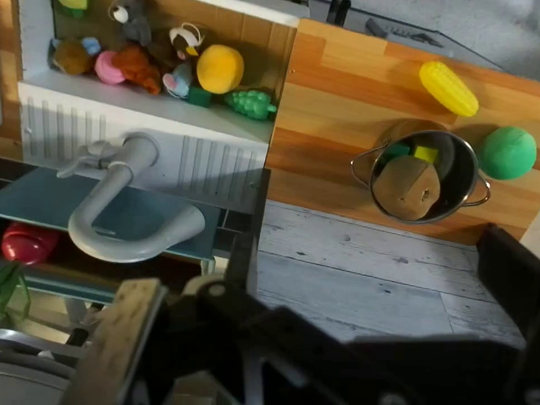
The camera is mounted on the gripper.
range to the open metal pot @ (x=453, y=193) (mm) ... 516
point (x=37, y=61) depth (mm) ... 573
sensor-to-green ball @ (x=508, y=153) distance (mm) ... 477
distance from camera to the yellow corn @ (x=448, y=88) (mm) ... 462
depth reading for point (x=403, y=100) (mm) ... 515
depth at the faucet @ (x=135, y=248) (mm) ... 402
